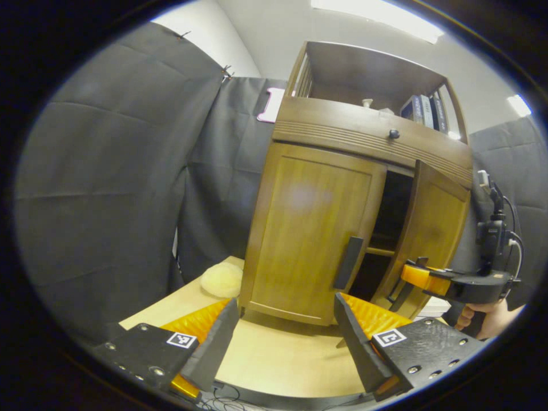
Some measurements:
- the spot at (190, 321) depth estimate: 0.078 m
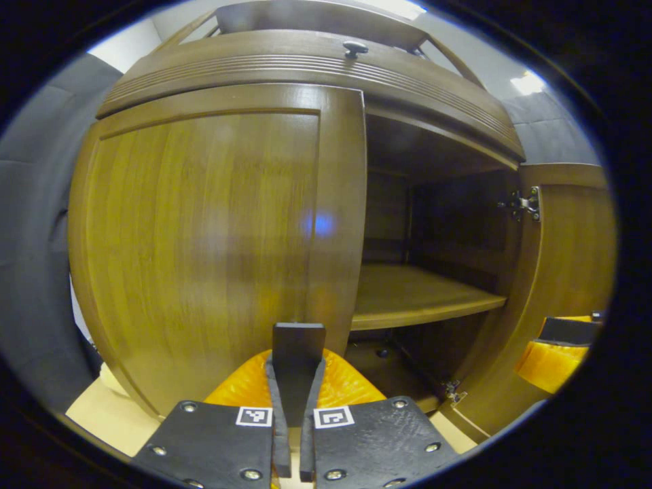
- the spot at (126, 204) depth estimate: 0.093 m
